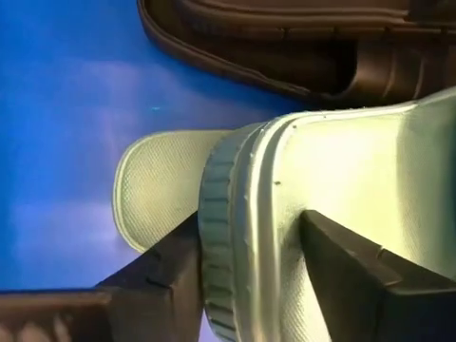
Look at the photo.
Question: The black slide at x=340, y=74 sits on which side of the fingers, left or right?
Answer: right

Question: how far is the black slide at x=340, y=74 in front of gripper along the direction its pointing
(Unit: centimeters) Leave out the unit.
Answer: 11.4

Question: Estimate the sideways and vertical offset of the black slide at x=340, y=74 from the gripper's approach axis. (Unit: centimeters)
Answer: right 5.8, up 4.3

